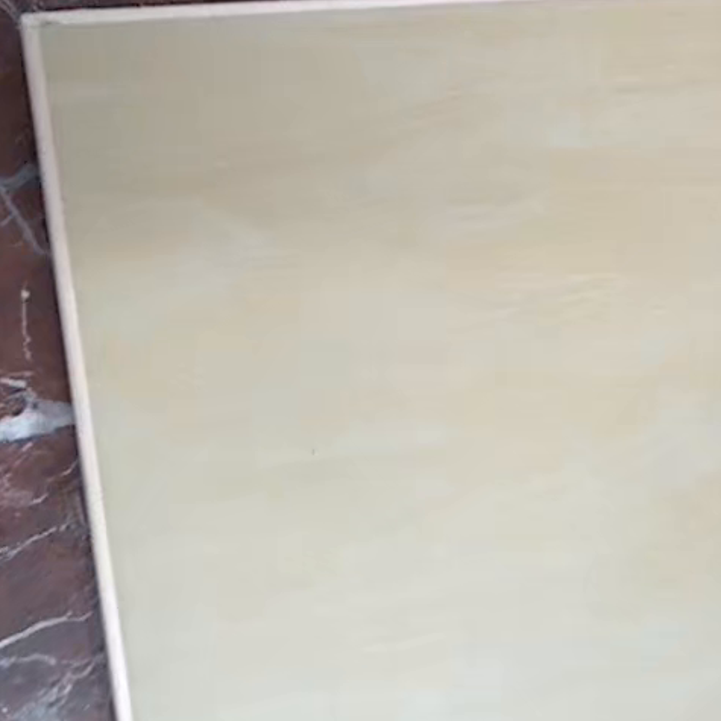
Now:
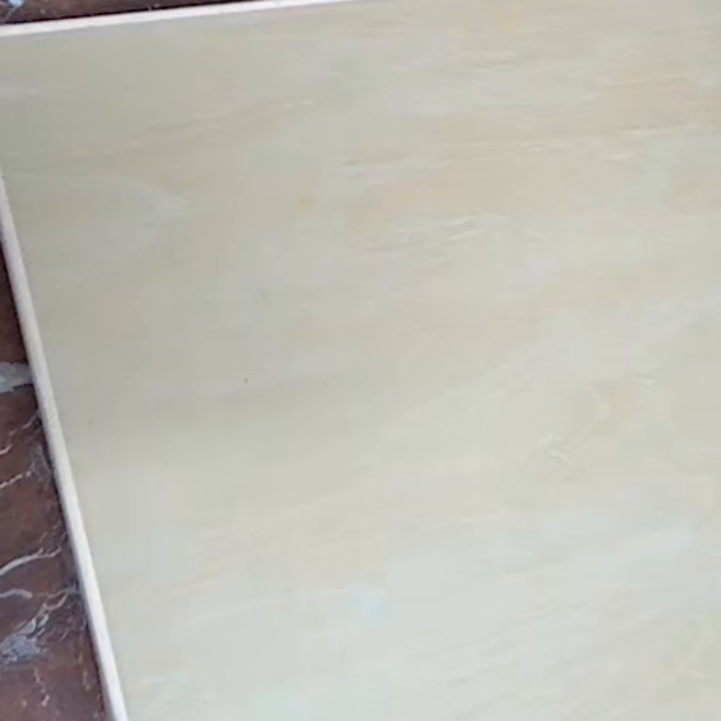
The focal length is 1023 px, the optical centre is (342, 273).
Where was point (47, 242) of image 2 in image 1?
[105, 273]
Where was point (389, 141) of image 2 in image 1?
[508, 176]
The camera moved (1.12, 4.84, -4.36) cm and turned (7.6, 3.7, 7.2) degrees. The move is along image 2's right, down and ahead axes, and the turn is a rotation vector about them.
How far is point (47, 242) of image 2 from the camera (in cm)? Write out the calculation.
Match in image 1: (105, 273)
Lens distortion: small
With the camera's turn undone = (105, 273) rotated by (-7.6, -3.7, -7.2) degrees = (42, 445)
Parallax in y = 445 − 242 = 203 px
Pixels from centre = 445 − 273 = 172 px
Depth = (focal length × move down − pixels from centre × move ahead) ÷ parallax = (1023 × 4.84 − 172 × (-4.36)) ÷ 203 = (4951.32 − (-749.92)) ÷ 203 = 5701.24 ÷ 203 = 28.1 cm
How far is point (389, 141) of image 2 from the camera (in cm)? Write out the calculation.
Match in image 1: (508, 176)
Lens distortion: small, but non-square pixels can throw off triangulation
Estimated depth ≈ 33.3 cm
